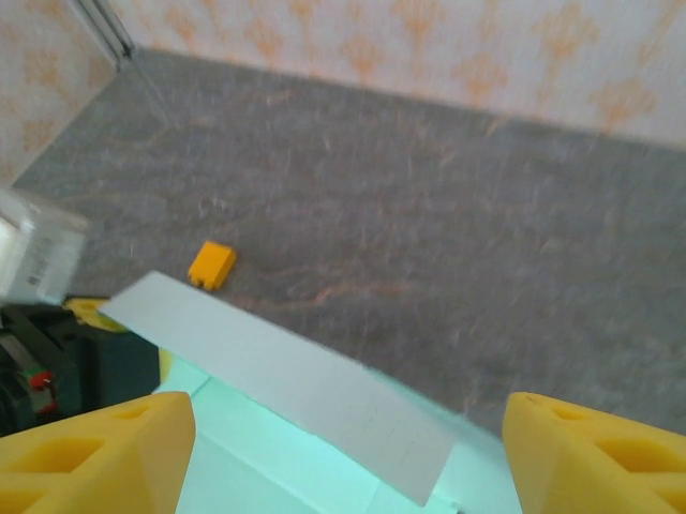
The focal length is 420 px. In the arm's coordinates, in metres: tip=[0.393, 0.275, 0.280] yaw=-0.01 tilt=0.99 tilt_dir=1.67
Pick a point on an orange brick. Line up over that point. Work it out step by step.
Orange brick: pixel (211, 265)
Spot straight below the gripper: (377, 442)
Error right in the image ≈ -0.175 m
Error up in the image ≈ 0.181 m
Image right, in the arm's axes = (cos(yaw), sin(yaw)) = (cos(-0.01), sin(-0.01)) = (1.000, -0.010)
Image up, in the arm's axes = (-sin(yaw), cos(yaw)) = (0.010, 1.000)
Move = error right · image right + error up · image up = -0.175 · (1.000, -0.010) + 0.181 · (0.010, 1.000) = (-0.173, 0.183) m
Goal = tip + move = (0.393, 0.275) + (-0.173, 0.183) = (0.220, 0.458) m
Distance to move = √((-0.173)² + 0.183²) = 0.252 m
Lined up to begin with (within 0.02 m)? 0.252 ≥ 0.02, so no
